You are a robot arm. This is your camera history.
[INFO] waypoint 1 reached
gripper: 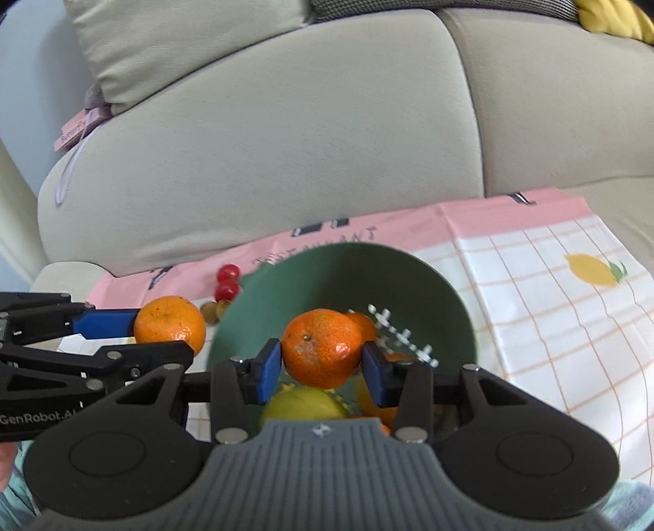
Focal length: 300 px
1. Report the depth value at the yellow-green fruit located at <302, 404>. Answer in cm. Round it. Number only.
20
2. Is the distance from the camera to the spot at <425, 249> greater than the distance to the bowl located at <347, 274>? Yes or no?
yes
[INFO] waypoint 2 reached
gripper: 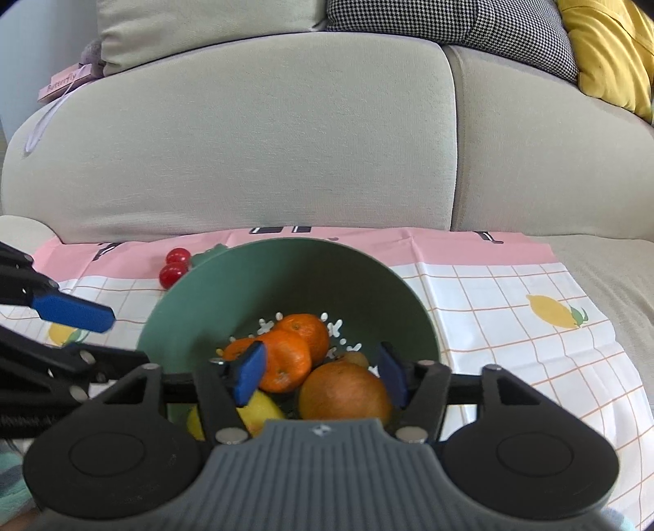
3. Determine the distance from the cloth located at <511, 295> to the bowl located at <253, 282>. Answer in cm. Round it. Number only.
27
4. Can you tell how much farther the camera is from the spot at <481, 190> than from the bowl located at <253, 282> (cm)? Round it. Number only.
16
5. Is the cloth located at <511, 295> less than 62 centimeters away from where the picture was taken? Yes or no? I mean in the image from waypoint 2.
yes
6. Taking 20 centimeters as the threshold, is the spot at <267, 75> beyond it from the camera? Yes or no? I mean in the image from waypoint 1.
yes
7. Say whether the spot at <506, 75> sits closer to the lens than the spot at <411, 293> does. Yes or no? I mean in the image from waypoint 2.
no
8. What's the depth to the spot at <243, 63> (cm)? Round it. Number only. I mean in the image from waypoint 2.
35
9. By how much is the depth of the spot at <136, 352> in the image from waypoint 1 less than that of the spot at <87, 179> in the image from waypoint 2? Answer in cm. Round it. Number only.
28
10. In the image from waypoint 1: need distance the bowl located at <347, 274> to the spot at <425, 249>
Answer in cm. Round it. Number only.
11
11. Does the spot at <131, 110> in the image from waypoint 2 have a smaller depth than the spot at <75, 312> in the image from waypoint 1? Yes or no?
no
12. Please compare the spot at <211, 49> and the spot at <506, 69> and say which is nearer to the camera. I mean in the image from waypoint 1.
spot at <506, 69>
